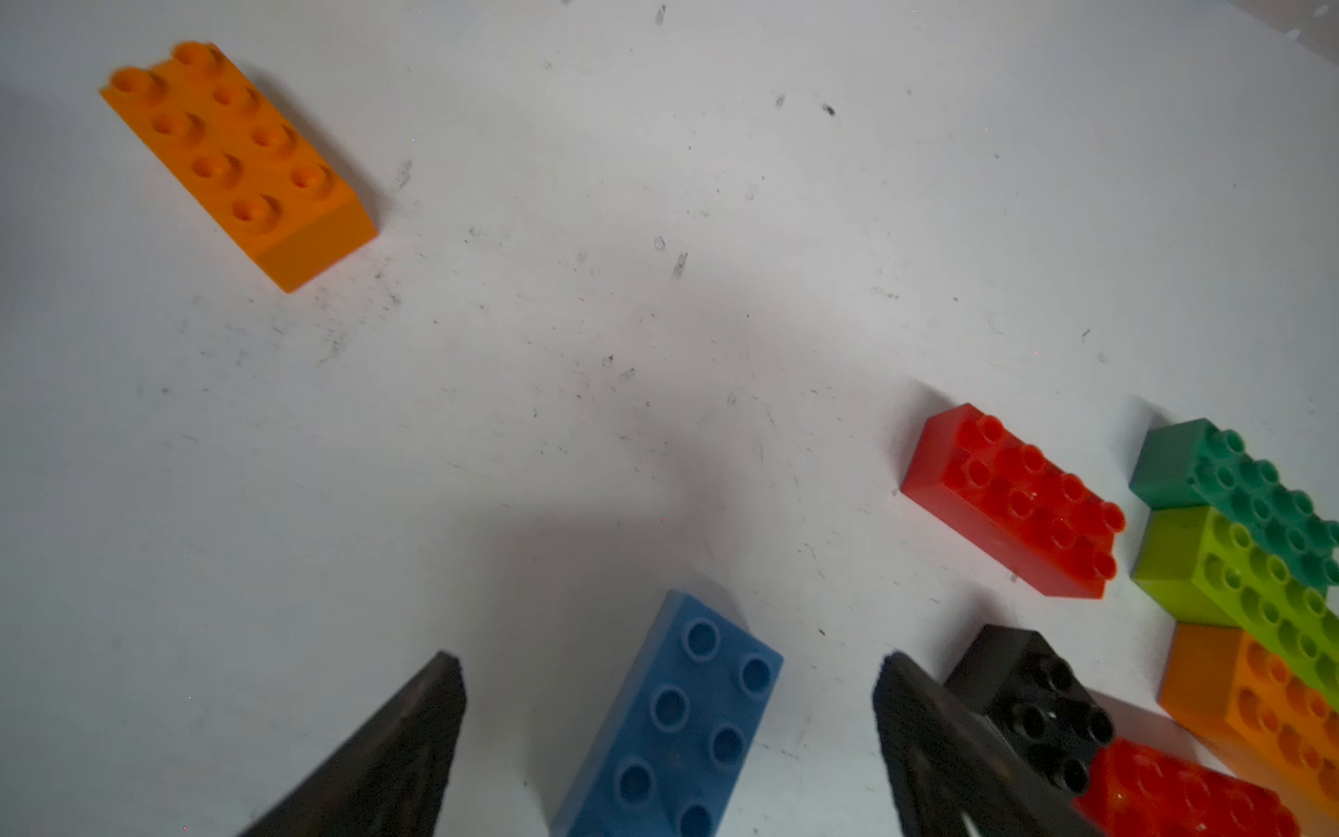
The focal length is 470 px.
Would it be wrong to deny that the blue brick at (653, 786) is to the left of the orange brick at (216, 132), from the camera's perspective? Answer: No.
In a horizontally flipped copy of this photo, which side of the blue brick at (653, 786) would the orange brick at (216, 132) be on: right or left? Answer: Right.
